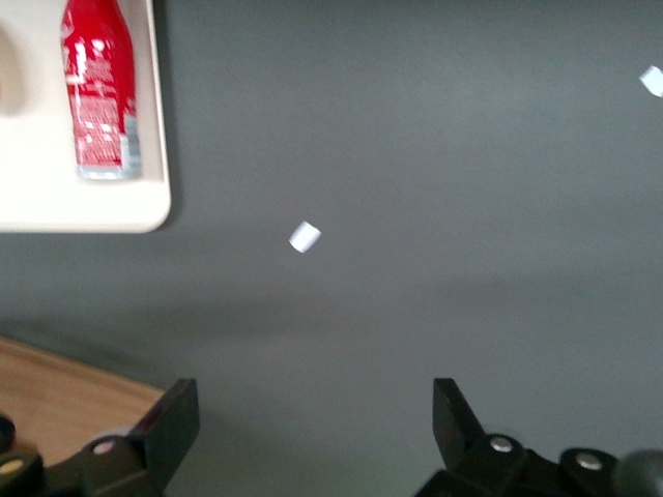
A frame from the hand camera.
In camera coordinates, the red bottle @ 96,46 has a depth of 312 mm.
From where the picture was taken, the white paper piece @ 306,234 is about 408 mm away.
